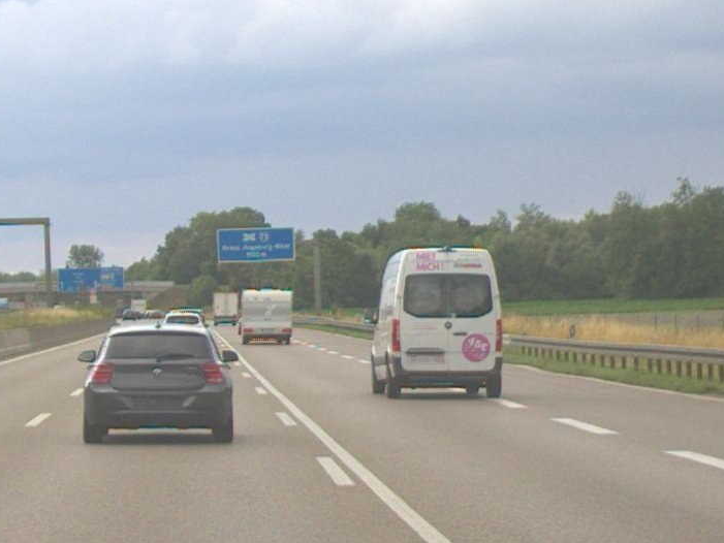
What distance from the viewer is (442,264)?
60853 millimetres

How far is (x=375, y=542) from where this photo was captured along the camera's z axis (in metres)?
23.8

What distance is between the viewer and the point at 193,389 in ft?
130

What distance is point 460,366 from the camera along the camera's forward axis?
60756 mm

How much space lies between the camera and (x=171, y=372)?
39.7 m

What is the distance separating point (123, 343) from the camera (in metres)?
39.7

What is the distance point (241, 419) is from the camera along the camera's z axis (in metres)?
39.7
